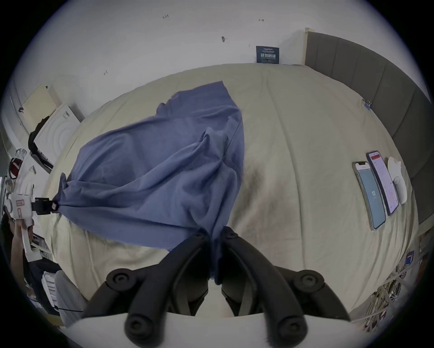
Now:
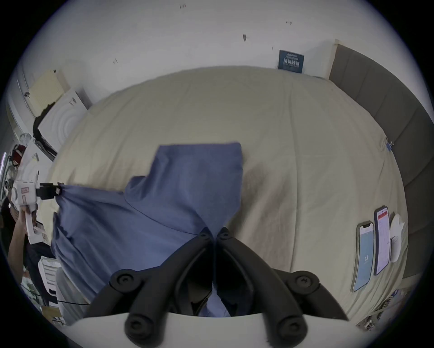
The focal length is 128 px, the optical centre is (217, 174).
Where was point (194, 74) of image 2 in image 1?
[181, 75]
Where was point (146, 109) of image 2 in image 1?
[140, 105]
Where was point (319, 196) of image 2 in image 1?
[306, 141]
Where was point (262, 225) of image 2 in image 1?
[256, 165]
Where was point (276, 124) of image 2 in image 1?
[256, 96]
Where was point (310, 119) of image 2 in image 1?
[287, 91]
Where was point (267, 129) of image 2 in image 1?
[248, 100]
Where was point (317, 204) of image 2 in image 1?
[305, 147]
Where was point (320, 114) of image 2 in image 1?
[296, 87]
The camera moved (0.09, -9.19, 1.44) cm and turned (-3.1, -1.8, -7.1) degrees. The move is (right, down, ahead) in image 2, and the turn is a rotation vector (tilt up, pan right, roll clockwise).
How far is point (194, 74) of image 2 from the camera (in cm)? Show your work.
Same point in image 1: (181, 75)
Lens distortion: too large to triangulate
Depth by eye ≈ 51.6 cm
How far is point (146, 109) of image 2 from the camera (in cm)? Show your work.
Same point in image 1: (140, 105)
Lens distortion: too large to triangulate
Depth by eye ≈ 37.7 cm
